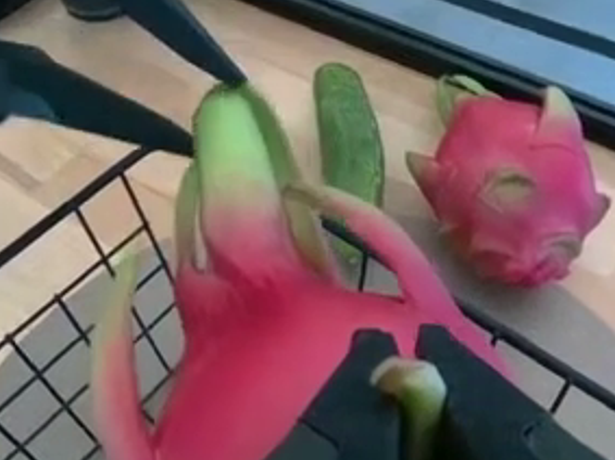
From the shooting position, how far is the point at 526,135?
0.367m

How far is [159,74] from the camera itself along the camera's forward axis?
1.758 ft

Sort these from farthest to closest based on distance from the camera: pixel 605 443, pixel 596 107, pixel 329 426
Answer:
pixel 596 107 → pixel 605 443 → pixel 329 426

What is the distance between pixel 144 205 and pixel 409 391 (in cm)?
39.1

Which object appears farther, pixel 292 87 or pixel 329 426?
pixel 292 87

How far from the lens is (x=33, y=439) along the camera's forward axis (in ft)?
1.167

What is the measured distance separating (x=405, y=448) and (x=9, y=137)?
0.478 meters

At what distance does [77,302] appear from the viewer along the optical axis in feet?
1.343

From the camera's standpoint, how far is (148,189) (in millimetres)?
462

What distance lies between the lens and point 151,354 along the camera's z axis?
1.244 feet

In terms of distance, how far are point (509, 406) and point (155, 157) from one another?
1.408 feet

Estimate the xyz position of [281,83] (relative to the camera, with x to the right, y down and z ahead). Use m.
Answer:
(-0.019, -0.108, 0.522)

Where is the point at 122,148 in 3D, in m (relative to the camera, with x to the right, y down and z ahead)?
(-0.126, -0.056, 0.486)

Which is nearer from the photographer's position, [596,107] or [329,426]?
[329,426]

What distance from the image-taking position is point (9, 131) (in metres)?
0.503

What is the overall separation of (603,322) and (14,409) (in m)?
0.319

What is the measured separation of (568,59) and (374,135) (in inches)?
63.97

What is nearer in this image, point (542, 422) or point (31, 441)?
point (542, 422)

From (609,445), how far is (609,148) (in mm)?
208

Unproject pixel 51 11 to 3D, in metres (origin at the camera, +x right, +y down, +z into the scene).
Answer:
(-0.214, -0.182, 0.595)

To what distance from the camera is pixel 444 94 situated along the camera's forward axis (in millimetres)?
490

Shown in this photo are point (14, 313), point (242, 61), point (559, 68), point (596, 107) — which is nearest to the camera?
point (14, 313)

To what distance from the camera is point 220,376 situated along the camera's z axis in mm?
133
